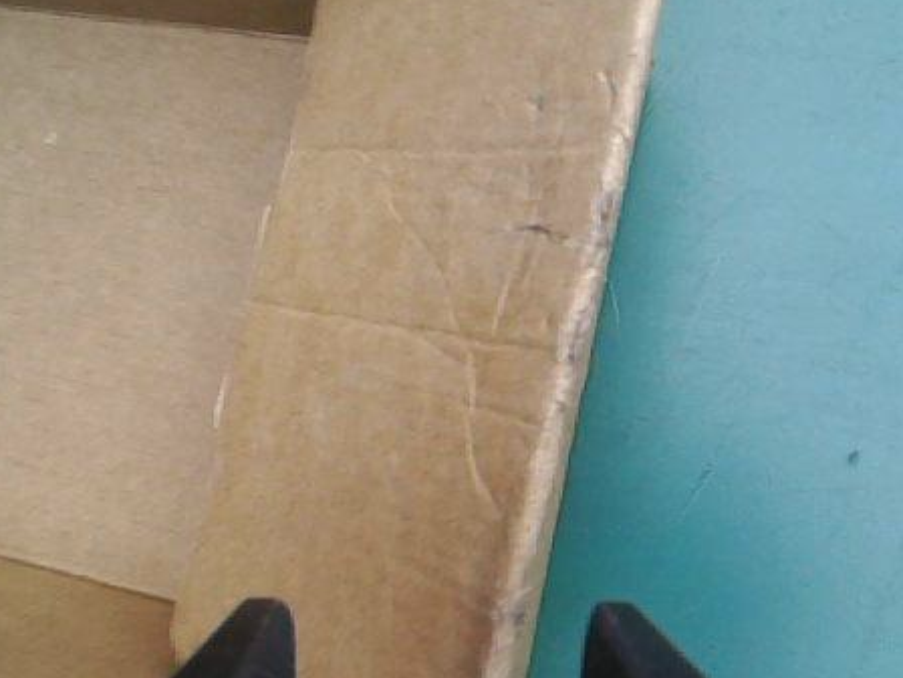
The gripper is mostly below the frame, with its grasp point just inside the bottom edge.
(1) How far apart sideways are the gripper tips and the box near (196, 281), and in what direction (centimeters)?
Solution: Something like 7.3cm to the left.
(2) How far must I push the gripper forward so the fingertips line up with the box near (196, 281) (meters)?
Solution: About 0.201m.
